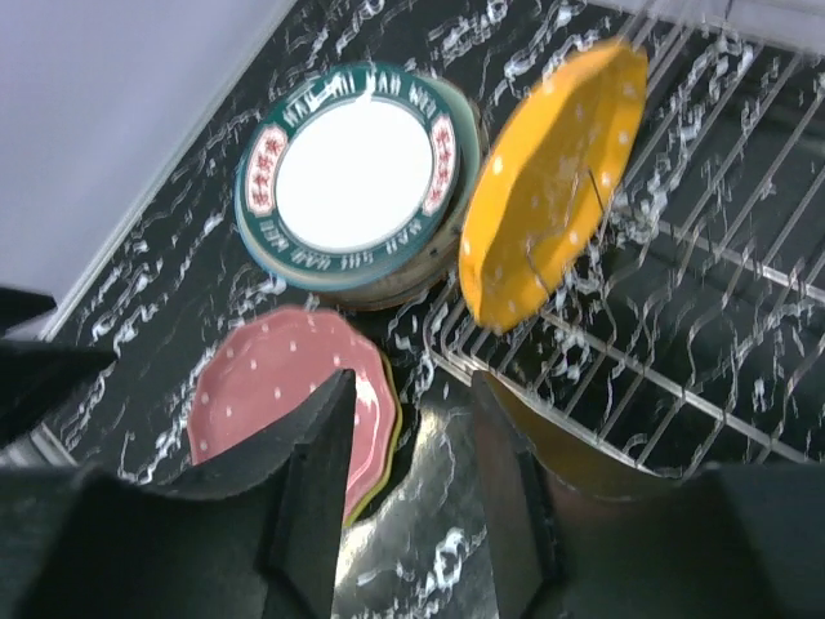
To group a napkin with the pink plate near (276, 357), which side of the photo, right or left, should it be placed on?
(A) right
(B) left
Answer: B
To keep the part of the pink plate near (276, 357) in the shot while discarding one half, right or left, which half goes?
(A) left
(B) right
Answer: B
